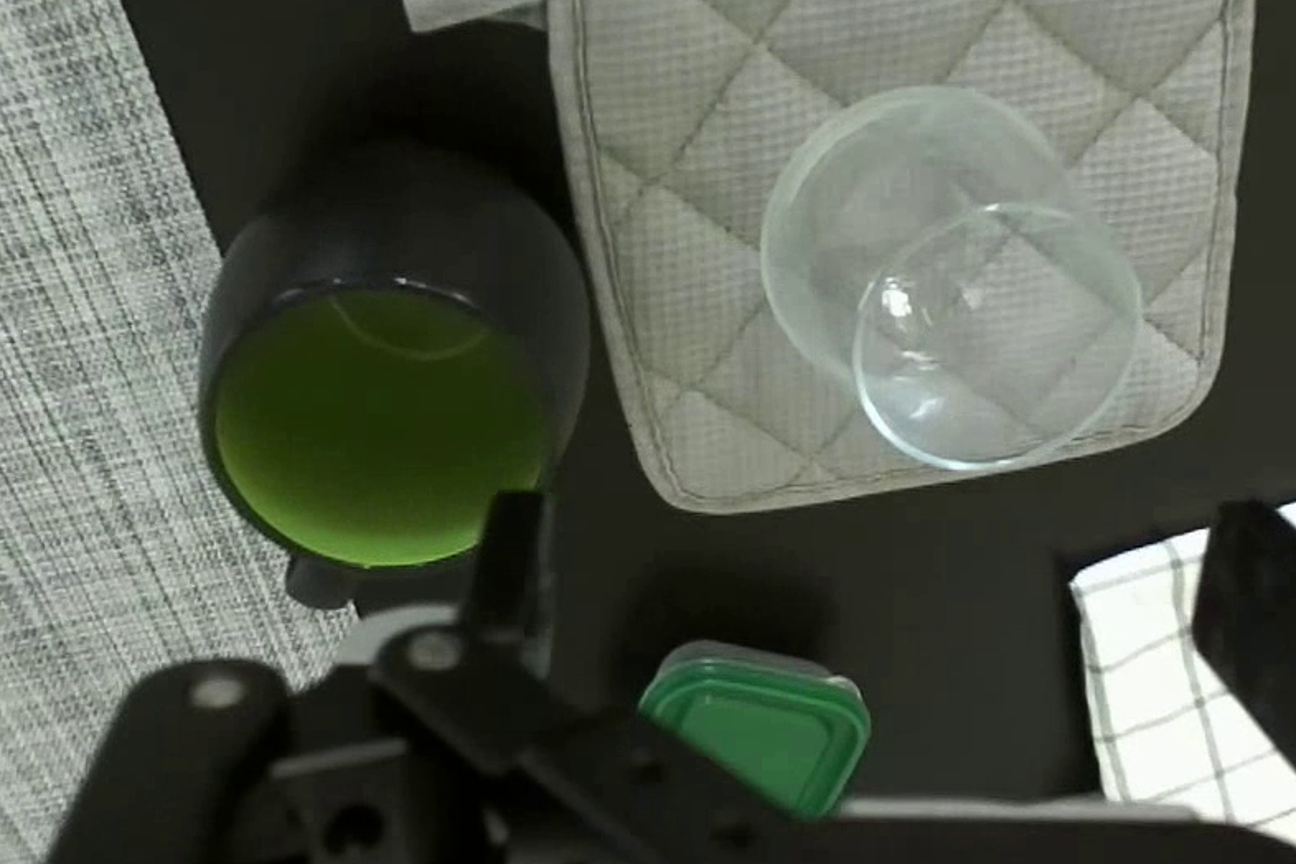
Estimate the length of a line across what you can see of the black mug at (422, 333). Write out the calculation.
Actual size ≈ 11.3 cm
Edges: (231, 500), (551, 221)
Size in pixels = √((551 − 231)² + (500 − 221)²) = 425 px
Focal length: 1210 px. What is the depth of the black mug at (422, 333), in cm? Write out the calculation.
Distance = focal length × actual size / size in pixels = 1210 × 11.3 / 425 = 32.2 cm
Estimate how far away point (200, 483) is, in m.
0.431
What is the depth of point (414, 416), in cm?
31.5
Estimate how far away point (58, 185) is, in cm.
37.2
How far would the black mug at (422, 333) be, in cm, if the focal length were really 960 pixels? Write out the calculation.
Distance = focal length × actual size / size in pixels = 960 × 11.3 / 425 = 25.5 cm
